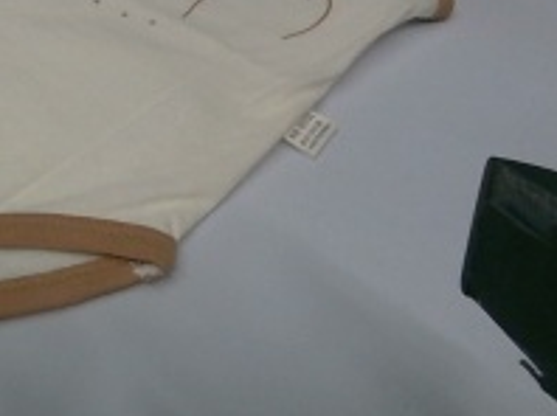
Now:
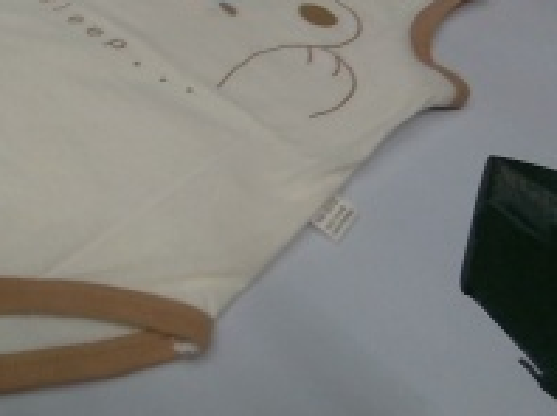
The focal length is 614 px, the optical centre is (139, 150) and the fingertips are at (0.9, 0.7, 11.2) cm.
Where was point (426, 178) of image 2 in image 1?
[408, 89]
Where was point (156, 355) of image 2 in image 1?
[115, 281]
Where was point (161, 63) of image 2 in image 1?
out of view
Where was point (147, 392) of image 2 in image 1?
[105, 318]
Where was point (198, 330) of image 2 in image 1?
[160, 253]
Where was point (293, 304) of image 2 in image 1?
[266, 222]
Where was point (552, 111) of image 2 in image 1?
[543, 15]
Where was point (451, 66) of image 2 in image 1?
out of view
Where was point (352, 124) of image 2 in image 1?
[327, 42]
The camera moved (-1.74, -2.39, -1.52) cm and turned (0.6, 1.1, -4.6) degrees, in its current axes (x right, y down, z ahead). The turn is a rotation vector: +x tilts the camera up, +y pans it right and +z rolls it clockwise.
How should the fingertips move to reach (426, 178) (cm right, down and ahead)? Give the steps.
In image 1: (408, 89)
Lens distortion: small
Without the rotation = (408, 89) rotated by (-0.6, -1.1, 4.6) degrees = (398, 117)
Disparity in y = 117 - 178 = -61 px
Pixels from centre = 117 - 150 = -33 px
Depth = (focal length * move down - pixels from centre * move ahead) / disparity = (614 * (-2.39) - (-33) * (-1.52)) / (-61) = (-1467.46 - 50.16) / (-61) = -1517.62 / (-61) = 24.9 cm
Right of the camera = (x - centre x) * depth / focal length = (426 - 139) * 24.9 / 614 = 11.6 cm
Down from the camera = (y - centre y) * depth / focal length = (178 - 150) * 24.9 / 614 = 1.1 cm
Offset = (right, down, depth) - fingertips = (11.6, 1.1, 24.9) - (0.9, 0.7, 11.2) = (10.7, 0.4, 13.7) cm
Would closing now pinch that exact spot? no
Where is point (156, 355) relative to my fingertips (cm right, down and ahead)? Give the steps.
In image 1: (115, 281)
Lens distortion: small
Without the rotation = (115, 281) rotated by (-0.6, -1.1, 4.6) degrees = (92, 285)
Disparity in y = 285 - 355 = -70 px
Pixels from centre = 285 - 150 = 135 px
Depth = (focal length * move down - pixels from centre * move ahead) / disparity = (614 * (-2.39) - 135 * (-1.52)) / (-70) = (-1467.46 - (-205.2)) / (-70) = -1262.26 / (-70) = 18.0 cm
Right of the camera = (x - centre x) * depth / focal length = (156 - 139) * 18.0 / 614 = 0.5 cm
Down from the camera = (y - centre y) * depth / focal length = (355 - 150) * 18.0 / 614 = 6.0 cm
Offset = (right, down, depth) - fingertips = (0.5, 6.0, 18.0) - (0.9, 0.7, 11.2) = (-0.4, 5.3, 6.8) cm
Would closing now pinch that exact spot? no
